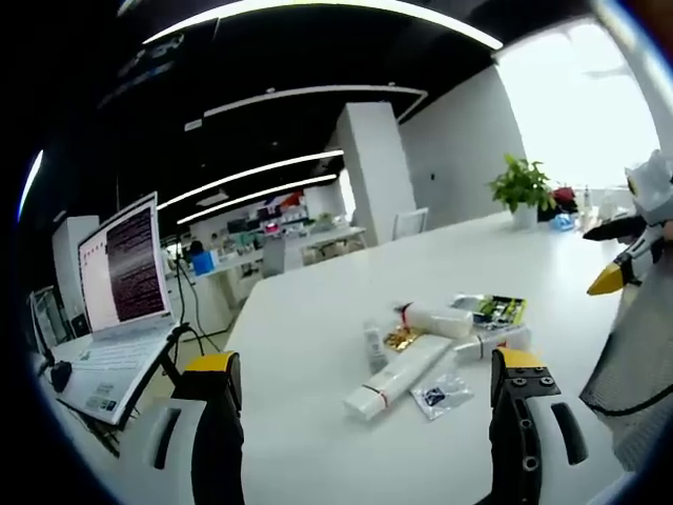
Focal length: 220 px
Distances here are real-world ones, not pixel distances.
### Kindly provide the distance between the spot at (x=454, y=205) and the spot at (x=346, y=362). Answer in a sentence.
I'd say 120.4 inches.

### Between the spot at (x=413, y=429) and the spot at (x=375, y=262), which is further from where the shot was taken? Answer in a sentence.
The farther one is the spot at (x=375, y=262).

### Distance of the spot at (x=346, y=362) from the lens? Tell me briefly.
Around 13.2 inches.

### Is the spot at (x=423, y=169) more remote from the camera than the spot at (x=465, y=365)?
yep

### Camera distance of the spot at (x=203, y=302)? Tell me briefly.
Roughly 81.6 inches from the viewpoint.

### Compute the depth of the spot at (x=454, y=205) in camera coordinates. Answer in a sentence.
It's 114.2 inches away.

